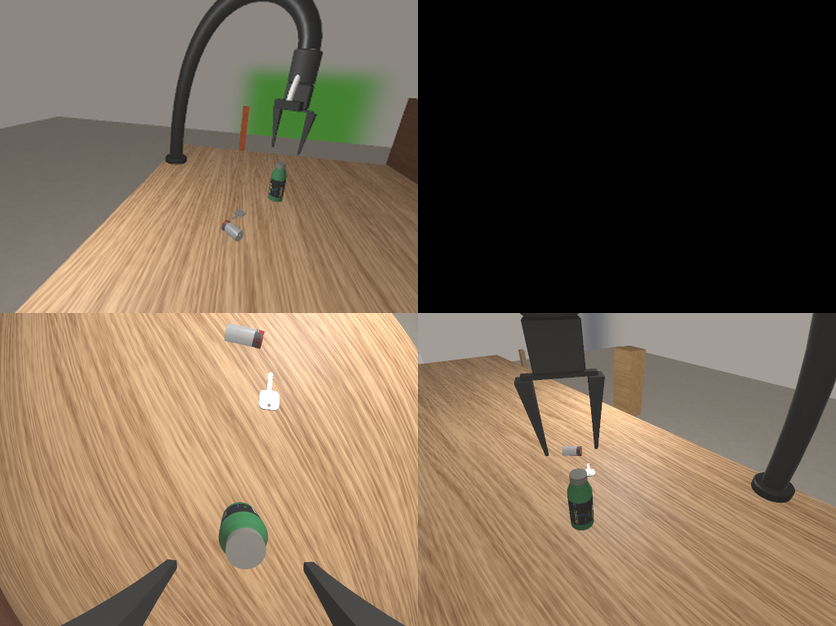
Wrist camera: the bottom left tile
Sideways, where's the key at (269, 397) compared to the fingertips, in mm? right: 36 mm
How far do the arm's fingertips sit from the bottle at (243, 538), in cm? 4 cm
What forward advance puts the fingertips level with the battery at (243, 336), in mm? 140 mm
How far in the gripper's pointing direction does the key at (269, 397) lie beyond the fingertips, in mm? 160 mm
